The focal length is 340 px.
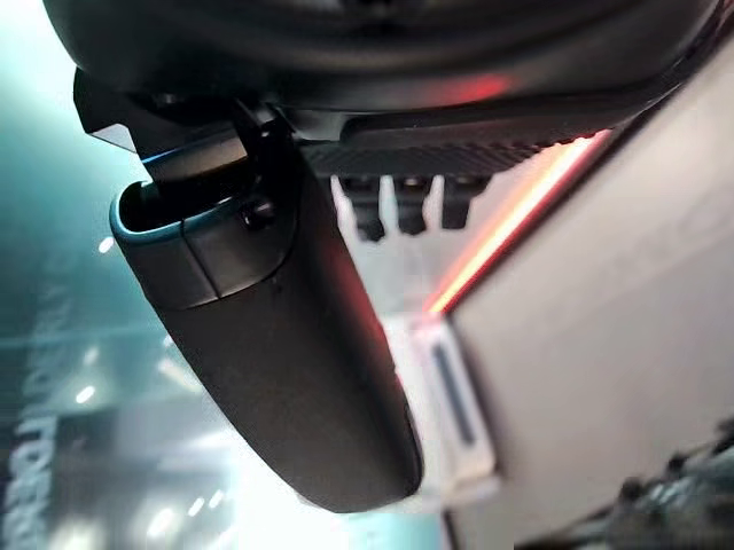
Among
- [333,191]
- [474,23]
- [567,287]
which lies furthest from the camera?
[567,287]

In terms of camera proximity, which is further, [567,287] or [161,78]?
[567,287]

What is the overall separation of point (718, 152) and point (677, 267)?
0.208 meters

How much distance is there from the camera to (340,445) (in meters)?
0.070

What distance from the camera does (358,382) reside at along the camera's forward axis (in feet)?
0.214

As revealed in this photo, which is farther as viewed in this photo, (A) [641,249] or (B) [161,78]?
(A) [641,249]

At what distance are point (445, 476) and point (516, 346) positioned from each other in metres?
0.487

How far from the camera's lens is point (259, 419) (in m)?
0.065

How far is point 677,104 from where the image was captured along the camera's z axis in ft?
2.042

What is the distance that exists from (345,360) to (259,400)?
0.017 meters

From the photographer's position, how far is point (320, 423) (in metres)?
0.067

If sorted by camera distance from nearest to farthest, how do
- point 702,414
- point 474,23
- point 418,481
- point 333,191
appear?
1. point 474,23
2. point 418,481
3. point 333,191
4. point 702,414

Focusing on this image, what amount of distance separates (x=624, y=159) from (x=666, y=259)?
0.735ft

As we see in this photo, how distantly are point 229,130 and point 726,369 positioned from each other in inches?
34.66

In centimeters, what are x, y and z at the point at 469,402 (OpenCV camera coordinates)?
(38.0, 42.8, 127.5)

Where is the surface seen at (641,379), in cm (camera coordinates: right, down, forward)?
(60.8, 20.7, 76.5)

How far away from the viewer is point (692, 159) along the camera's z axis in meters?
0.615

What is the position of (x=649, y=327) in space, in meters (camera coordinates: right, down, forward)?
(0.598, 0.086, 0.732)

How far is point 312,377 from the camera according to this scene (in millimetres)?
62

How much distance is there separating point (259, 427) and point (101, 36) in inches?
2.46

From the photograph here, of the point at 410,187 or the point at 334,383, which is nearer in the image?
the point at 334,383

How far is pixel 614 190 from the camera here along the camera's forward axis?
2.495ft

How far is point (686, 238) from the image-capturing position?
64.2cm
